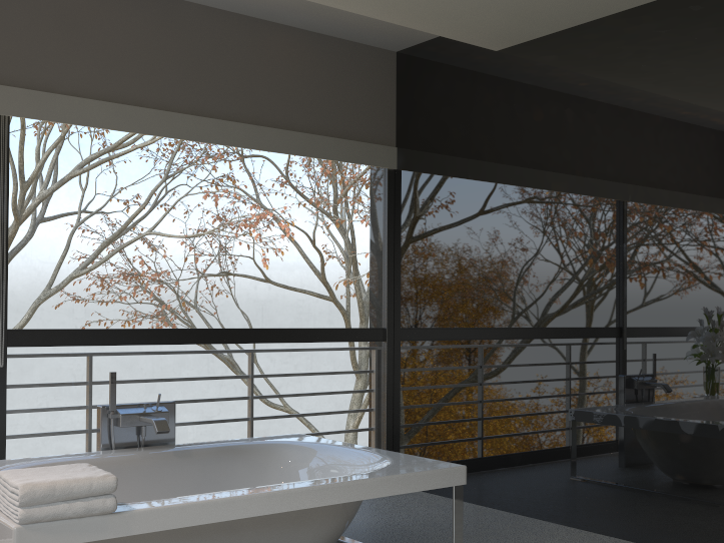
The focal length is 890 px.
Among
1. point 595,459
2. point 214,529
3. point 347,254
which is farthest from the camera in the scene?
point 347,254

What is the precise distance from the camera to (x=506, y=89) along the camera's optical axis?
5405 millimetres

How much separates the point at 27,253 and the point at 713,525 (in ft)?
15.2

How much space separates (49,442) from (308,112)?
2.82 m

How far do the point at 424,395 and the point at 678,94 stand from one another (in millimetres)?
2487

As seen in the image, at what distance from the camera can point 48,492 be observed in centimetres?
275

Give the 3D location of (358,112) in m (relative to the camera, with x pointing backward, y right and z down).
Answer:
(-6.01, -0.02, -1.07)

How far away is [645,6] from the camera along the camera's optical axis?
4.66m

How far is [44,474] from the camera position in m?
2.91

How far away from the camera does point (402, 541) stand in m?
4.54

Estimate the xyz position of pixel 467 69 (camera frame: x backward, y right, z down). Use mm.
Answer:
(-5673, 664, -1274)

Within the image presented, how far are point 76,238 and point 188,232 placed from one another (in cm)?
89

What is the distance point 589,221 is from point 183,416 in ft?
11.2

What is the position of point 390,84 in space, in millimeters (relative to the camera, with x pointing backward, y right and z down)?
(-6188, 193, -1288)

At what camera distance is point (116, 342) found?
4.92 m

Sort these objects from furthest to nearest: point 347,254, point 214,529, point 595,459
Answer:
point 347,254 > point 595,459 > point 214,529

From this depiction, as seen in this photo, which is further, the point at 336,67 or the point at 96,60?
the point at 336,67

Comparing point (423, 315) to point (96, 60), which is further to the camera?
point (423, 315)

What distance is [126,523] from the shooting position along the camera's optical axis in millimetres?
2927

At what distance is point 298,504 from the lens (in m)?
3.35

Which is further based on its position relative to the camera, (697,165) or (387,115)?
(387,115)

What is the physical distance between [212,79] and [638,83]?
2423mm

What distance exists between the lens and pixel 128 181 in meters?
6.74
